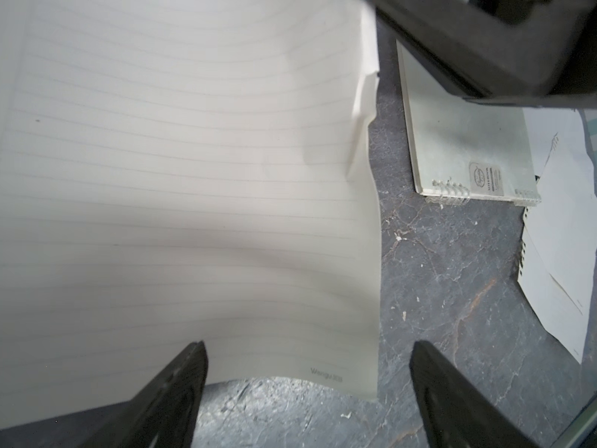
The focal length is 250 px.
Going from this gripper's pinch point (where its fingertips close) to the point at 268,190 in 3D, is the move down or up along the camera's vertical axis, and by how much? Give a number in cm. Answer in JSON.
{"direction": "up", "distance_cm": 6.6}

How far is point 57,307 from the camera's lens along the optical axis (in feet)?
0.348

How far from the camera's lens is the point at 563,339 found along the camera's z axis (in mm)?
287

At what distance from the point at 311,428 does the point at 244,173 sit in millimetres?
142

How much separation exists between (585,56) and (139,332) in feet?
0.607

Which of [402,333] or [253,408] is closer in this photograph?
[253,408]

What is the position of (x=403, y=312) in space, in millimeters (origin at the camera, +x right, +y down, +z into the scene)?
(79, 62, 188)

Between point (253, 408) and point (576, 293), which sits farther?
point (576, 293)

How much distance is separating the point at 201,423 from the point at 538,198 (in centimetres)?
39.3

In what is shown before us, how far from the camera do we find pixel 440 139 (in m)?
0.227

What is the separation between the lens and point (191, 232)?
13.0 cm

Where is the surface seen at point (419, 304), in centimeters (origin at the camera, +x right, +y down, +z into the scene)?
(9.5, 5.9, 19.7)

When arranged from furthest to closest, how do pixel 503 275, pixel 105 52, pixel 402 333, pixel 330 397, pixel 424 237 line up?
pixel 503 275 > pixel 424 237 > pixel 402 333 > pixel 330 397 > pixel 105 52

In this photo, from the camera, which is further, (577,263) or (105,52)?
(577,263)

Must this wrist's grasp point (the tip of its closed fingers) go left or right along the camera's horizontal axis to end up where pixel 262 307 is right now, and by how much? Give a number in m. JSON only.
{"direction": "left", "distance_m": 0.023}

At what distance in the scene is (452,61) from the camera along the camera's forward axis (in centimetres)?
8.3

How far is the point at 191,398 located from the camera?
0.088 meters

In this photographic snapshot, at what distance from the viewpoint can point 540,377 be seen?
259 millimetres

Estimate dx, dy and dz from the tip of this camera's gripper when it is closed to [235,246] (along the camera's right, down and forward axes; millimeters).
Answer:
(-37, -37, 42)

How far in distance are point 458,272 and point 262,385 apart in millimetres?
188

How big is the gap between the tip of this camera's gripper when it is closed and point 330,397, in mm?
78

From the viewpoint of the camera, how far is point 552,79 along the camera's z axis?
2.78 inches

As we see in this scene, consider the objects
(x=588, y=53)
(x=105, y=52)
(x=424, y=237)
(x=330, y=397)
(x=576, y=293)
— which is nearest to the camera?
(x=588, y=53)

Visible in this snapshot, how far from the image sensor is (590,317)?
33.1cm

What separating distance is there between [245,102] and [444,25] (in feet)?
0.348

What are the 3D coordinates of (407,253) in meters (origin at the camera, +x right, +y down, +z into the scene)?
(0.087, 0.022, 0.198)

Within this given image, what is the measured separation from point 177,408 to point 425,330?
0.181 meters
